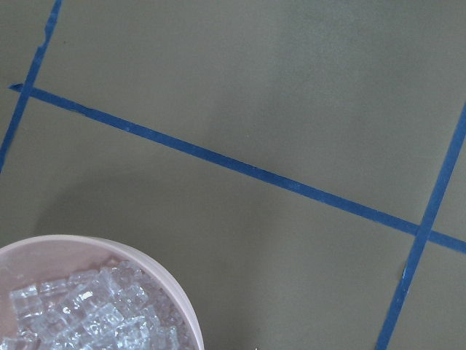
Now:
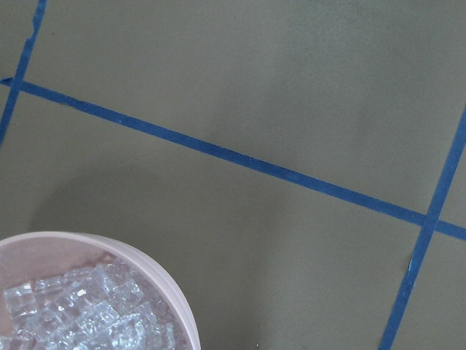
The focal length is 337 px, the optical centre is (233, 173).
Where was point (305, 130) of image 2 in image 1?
[306, 142]
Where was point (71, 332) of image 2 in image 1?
[77, 334]
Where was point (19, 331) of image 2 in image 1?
[23, 332]
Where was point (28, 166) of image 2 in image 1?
[35, 170]
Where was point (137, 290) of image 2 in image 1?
[142, 293]
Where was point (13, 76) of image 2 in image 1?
[23, 83]
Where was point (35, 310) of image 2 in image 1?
[40, 312]
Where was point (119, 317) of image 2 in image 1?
[123, 319]
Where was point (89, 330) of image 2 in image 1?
[95, 332]
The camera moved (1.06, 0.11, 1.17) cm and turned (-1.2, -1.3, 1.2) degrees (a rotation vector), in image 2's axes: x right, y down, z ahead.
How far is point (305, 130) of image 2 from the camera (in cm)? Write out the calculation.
Same point in image 1: (306, 142)
Lens distortion: small
With the camera's turn undone = (306, 142) rotated by (1.2, 1.3, -1.2) degrees = (313, 133)
Disparity in x = 313 − 305 = 8 px, too small to triangulate
Estimated depth ≈ 29.9 cm
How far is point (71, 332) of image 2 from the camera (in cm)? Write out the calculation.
Same point in image 1: (77, 334)
Lens distortion: small
With the camera's turn undone = (77, 334) rotated by (1.2, 1.3, -1.2) degrees = (91, 327)
Disparity in x = 91 − 71 = 20 px
Pixels from centre = 91 − 233 = -142 px
Depth = (focal length × move right − pixels from centre × move ahead) / disparity = (337 × 1.06 − (-142) × 1.17) / 20 = (357.22 − (-166.14)) / 20 = 523.36 / 20 = 26.2 cm
